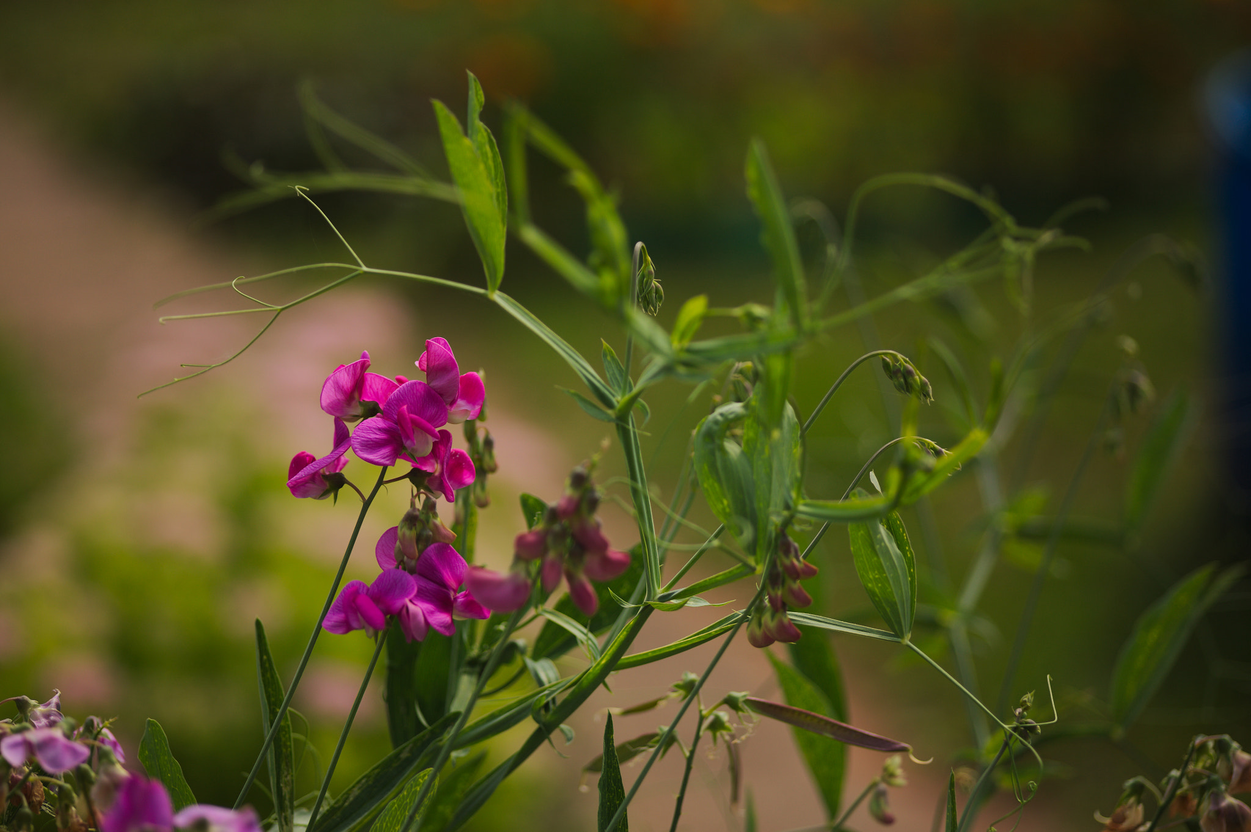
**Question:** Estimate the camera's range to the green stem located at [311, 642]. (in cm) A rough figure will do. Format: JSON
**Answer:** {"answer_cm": 33}

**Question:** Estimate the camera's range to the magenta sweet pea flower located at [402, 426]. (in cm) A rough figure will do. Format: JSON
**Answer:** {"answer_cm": 33}

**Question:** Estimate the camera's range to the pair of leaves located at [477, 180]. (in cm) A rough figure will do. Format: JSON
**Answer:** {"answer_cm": 31}

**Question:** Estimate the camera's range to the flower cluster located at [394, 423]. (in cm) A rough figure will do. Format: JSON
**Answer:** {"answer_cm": 34}

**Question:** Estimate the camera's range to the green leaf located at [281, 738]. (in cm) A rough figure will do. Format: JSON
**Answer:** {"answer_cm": 36}

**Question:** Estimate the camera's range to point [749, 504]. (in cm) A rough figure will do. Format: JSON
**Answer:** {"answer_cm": 31}

